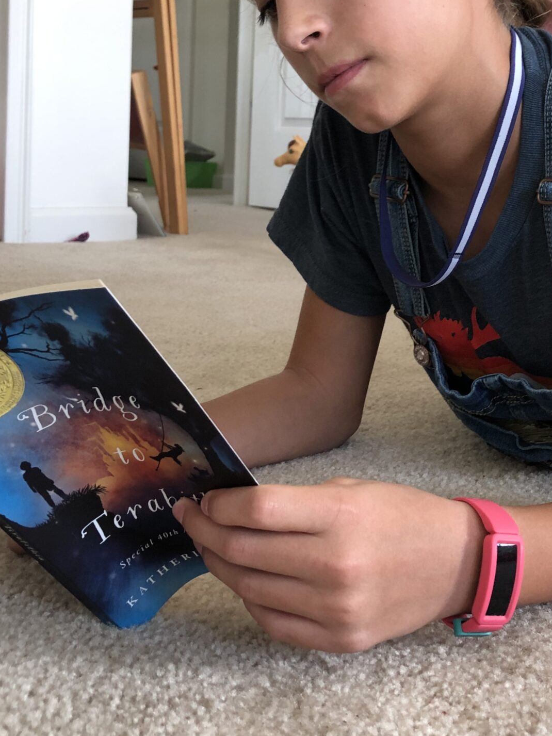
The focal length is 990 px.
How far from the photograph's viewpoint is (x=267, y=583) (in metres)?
0.48

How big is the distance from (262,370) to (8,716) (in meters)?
0.70

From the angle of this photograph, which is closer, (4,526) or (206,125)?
(4,526)

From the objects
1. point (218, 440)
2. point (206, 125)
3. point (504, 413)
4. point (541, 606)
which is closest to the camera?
point (218, 440)

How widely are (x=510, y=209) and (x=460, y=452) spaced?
0.98 ft

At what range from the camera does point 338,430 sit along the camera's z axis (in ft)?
2.77

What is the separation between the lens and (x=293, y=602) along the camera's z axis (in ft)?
1.55

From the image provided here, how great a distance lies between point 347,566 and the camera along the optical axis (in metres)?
0.45

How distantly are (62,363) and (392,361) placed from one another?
83 cm

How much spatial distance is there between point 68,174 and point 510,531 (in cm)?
202

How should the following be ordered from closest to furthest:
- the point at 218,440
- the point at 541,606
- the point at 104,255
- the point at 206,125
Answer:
the point at 218,440
the point at 541,606
the point at 104,255
the point at 206,125

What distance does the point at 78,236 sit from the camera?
2.36 metres

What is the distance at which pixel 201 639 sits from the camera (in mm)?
541

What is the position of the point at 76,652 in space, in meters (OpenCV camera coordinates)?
(-0.10, 0.14, 0.53)

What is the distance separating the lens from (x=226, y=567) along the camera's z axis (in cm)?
50

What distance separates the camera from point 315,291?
81 centimetres

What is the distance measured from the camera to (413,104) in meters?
0.61

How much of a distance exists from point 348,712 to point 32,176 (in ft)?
6.62

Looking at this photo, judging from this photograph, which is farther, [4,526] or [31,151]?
[31,151]

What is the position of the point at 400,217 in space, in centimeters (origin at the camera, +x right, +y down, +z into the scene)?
(9, -11, 72)

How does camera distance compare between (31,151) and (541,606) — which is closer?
(541,606)

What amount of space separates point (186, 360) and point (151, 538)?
2.12ft

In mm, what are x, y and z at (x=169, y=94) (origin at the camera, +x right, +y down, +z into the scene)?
(-283, -724, 2589)
